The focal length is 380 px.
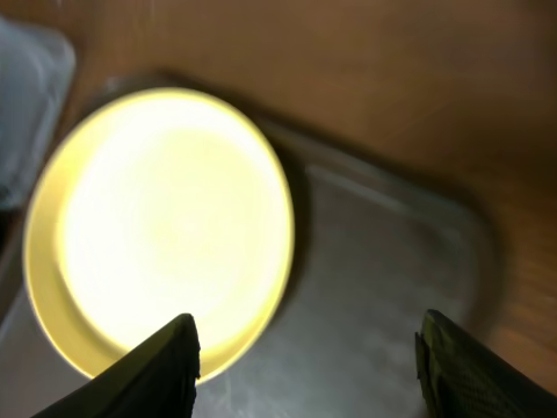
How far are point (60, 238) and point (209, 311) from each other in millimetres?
123

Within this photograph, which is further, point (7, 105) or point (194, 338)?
point (7, 105)

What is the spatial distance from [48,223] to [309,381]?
20.5 centimetres

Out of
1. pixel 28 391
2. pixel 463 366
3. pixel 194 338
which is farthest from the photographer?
pixel 28 391

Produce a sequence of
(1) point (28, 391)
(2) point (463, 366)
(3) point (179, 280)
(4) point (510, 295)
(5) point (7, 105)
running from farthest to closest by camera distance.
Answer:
(5) point (7, 105)
(1) point (28, 391)
(3) point (179, 280)
(4) point (510, 295)
(2) point (463, 366)

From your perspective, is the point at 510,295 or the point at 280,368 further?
the point at 280,368

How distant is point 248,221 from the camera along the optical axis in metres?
0.239

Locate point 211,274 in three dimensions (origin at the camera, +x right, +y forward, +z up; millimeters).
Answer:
(-42, 242, -42)

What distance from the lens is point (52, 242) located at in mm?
271

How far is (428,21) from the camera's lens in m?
0.227

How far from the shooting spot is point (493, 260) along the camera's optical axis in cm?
19.7

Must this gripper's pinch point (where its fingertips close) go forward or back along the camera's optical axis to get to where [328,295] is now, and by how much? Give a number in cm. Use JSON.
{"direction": "forward", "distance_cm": 12.5}

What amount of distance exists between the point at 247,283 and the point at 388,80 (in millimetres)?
153

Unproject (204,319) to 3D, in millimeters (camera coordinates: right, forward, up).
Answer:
(-46, 239, -69)

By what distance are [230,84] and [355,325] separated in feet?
0.581

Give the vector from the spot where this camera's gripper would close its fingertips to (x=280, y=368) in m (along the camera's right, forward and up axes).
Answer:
(-0.004, 0.127, -0.060)

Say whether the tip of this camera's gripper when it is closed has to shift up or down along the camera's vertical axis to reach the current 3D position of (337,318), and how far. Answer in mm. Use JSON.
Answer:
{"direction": "down", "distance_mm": 29}

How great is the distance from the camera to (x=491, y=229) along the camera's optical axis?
200 mm

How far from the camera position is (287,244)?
0.223m

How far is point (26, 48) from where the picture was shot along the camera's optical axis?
31.4cm

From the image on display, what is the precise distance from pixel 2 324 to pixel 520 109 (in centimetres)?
37.3

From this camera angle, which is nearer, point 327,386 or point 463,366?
point 463,366

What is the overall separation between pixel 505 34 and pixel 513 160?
7.7 centimetres

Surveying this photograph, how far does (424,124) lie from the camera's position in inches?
8.63

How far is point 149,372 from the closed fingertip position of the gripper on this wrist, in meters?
0.040

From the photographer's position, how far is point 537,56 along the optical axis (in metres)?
0.206

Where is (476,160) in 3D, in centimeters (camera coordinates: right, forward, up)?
(11.3, 20.8, 2.8)
